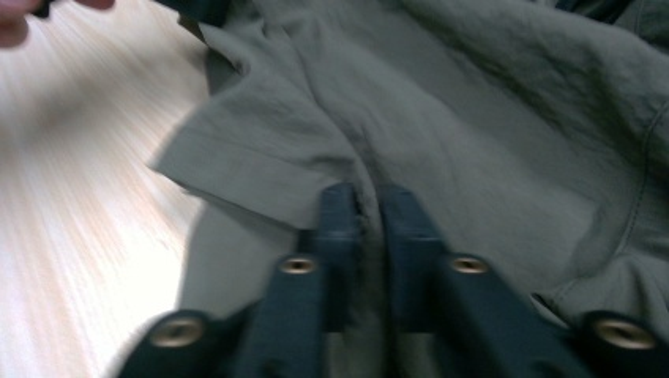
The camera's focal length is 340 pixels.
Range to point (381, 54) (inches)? 7.3
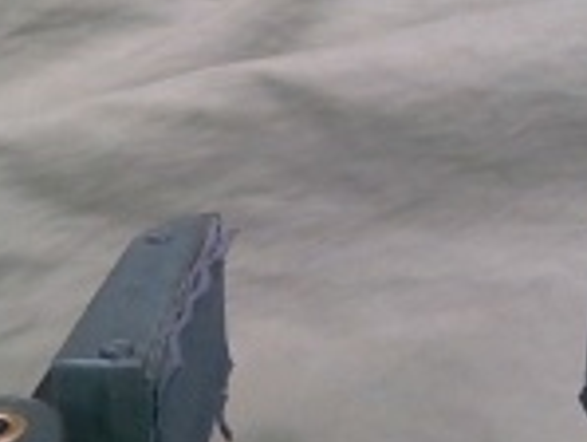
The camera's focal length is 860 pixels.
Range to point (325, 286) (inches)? 7.2
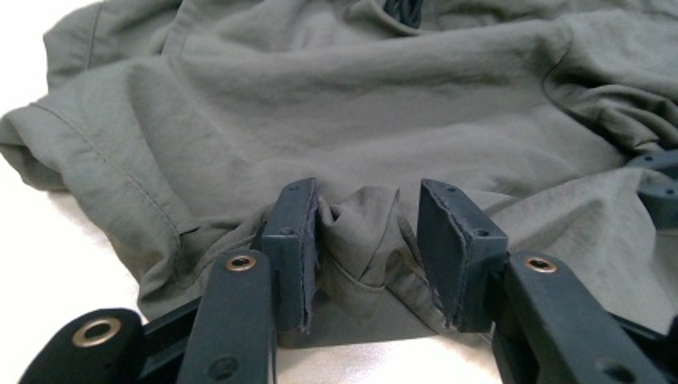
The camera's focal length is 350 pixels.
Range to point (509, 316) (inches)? 2.7
